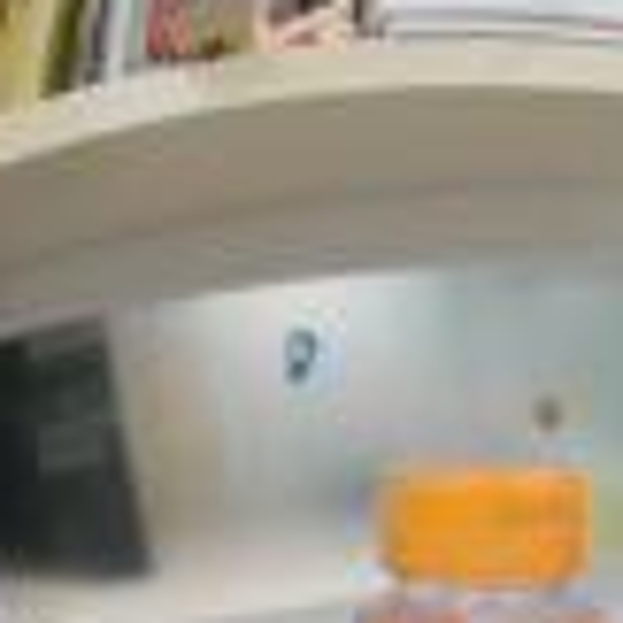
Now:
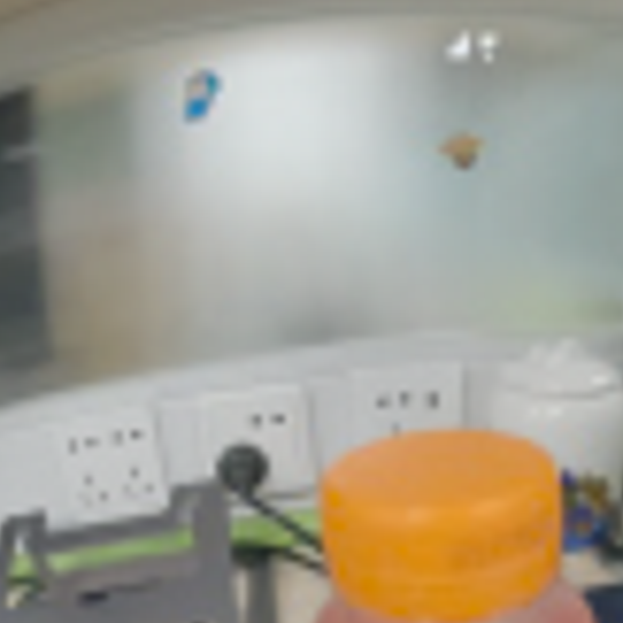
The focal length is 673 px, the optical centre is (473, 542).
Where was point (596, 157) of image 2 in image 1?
out of view
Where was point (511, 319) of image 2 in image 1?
[588, 556]
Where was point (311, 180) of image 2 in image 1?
[413, 444]
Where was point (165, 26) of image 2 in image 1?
[259, 277]
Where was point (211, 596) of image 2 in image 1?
out of view
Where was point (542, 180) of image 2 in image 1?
[614, 430]
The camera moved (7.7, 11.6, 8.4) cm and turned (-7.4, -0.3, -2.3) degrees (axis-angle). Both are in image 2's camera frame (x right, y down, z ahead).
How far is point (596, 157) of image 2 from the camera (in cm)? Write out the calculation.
In image 1: out of view, so can't triangulate
Depth ≈ 46.4 cm
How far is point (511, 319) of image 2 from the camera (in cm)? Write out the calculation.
In image 1: (588, 556)
Lens distortion: too large to triangulate
Depth ≈ 50.9 cm
